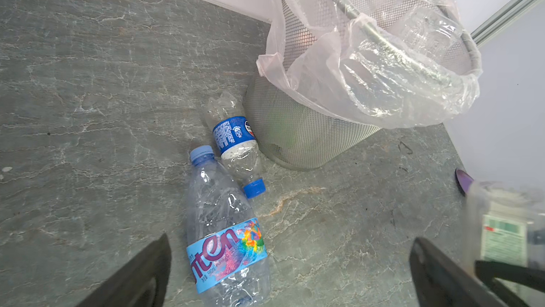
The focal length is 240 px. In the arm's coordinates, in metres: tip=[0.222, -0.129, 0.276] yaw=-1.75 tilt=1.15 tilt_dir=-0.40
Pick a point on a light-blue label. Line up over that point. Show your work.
Light-blue label: pixel (230, 249)
Where the gripper would land: (182, 293)
Gap right in the image ≈ 0.040 m
Gap up in the image ≈ 0.039 m
Image right, in the arm's axes = (cos(yaw), sin(yaw)) = (cos(-1.75), sin(-1.75)) = (-0.178, -0.984)
Image up, in the arm's axes = (-sin(yaw), cos(yaw)) = (0.984, -0.178)
Move = gap right * image right + gap up * image up = 0.040 * (-0.178, -0.984) + 0.039 * (0.984, -0.178) = (0.031, -0.046) m
Goal = tip + move = (0.222, -0.129) + (0.031, -0.046) = (0.253, -0.175) m
Distance to move = sqrt(0.031^2 + (-0.046)^2) = 0.055 m
Lined up to begin with (within 0.02 m)? 0.055 >= 0.02, so no
